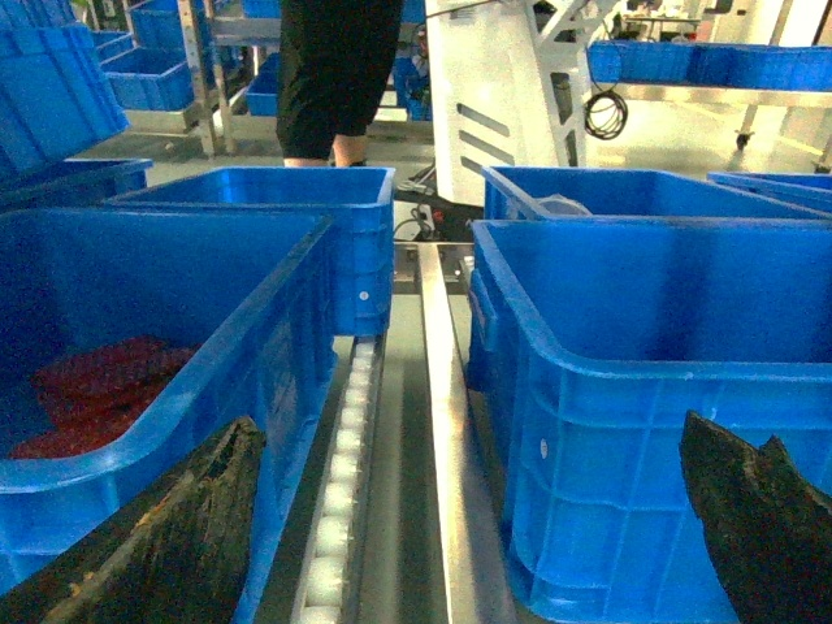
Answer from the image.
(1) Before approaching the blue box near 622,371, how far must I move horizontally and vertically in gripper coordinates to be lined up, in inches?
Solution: 2.9 inches to the right and 2.3 inches down
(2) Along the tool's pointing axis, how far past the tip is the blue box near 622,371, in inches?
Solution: 4.1 inches
